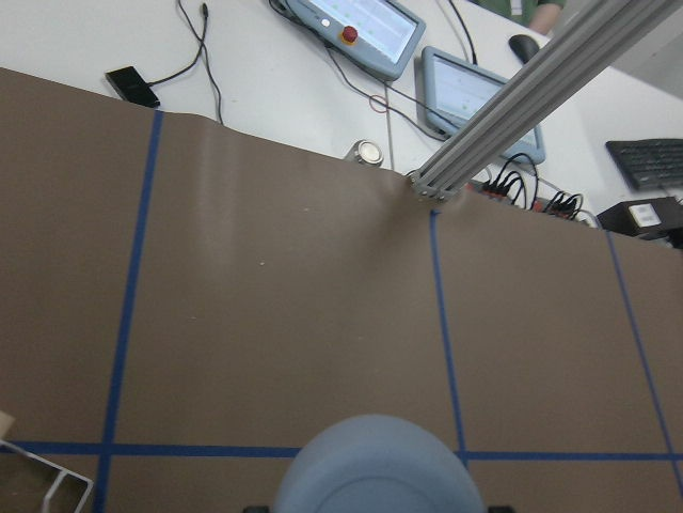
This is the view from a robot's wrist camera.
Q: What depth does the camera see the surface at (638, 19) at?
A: Approx. 45.9 cm
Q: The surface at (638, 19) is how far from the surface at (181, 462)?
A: Approx. 60.1 cm
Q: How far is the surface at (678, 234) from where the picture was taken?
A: Approx. 110.7 cm
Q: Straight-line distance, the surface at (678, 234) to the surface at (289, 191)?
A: Approx. 94.0 cm
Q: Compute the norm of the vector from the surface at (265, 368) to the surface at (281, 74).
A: Approx. 55.2 cm
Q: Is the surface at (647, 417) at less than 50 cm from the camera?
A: Nope
